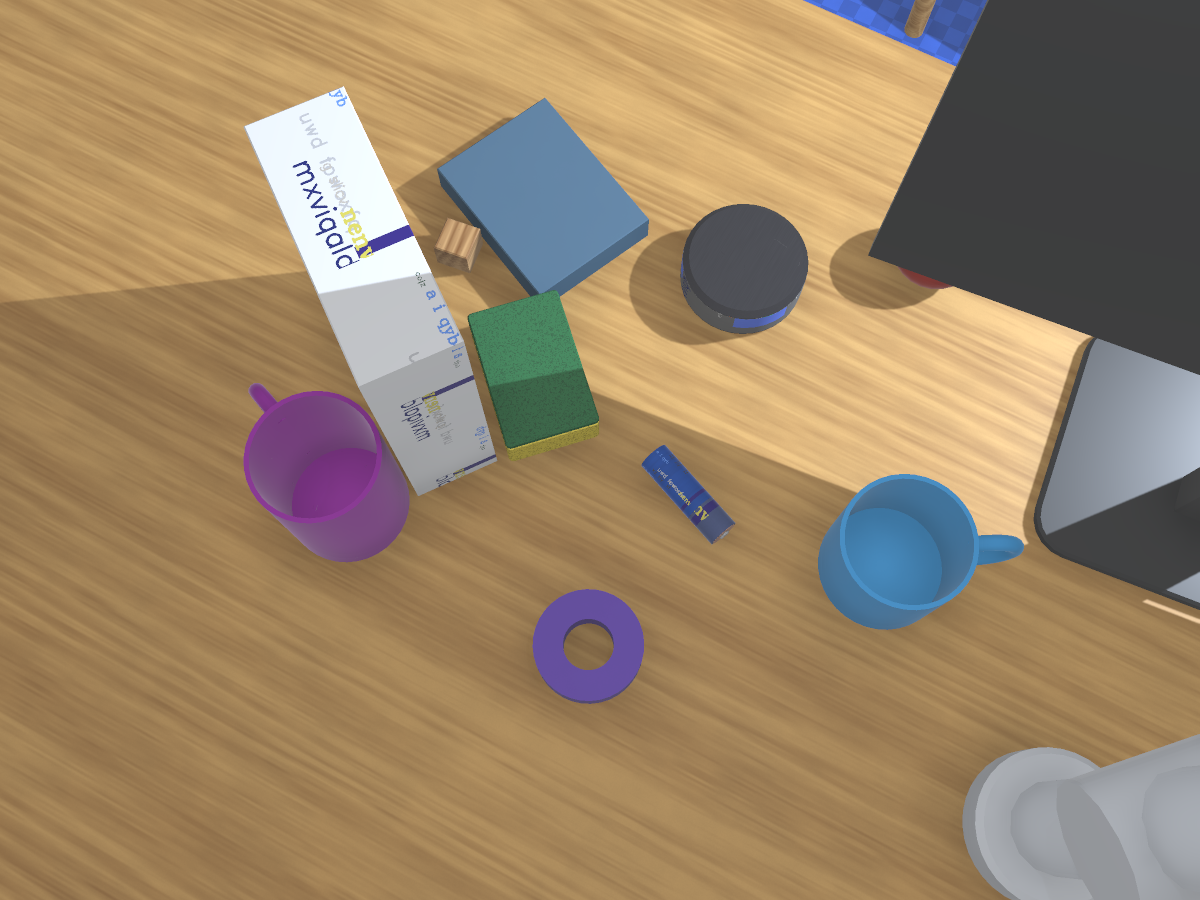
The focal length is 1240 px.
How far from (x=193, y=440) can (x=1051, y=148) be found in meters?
0.565

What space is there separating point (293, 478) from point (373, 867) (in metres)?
0.250

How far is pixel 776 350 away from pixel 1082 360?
0.681ft

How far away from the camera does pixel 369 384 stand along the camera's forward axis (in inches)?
24.48

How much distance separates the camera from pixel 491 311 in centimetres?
82.5

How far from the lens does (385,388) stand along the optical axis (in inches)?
25.02

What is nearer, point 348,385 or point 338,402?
point 338,402

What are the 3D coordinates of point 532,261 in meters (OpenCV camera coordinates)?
(-0.046, -0.128, 0.846)

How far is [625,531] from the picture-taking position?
819 millimetres

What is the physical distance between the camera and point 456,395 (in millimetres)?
689

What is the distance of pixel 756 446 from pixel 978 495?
150mm

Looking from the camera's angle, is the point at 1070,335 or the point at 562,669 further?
the point at 1070,335

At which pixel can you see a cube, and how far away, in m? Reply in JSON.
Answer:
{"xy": [458, 245], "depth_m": 0.851}

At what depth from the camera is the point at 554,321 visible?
823mm

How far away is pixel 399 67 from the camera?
919 mm

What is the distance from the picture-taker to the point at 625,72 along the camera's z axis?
91.8cm

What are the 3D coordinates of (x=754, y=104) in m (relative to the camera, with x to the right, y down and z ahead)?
(0.113, -0.253, 0.911)

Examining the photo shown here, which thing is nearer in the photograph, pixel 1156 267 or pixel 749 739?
pixel 1156 267
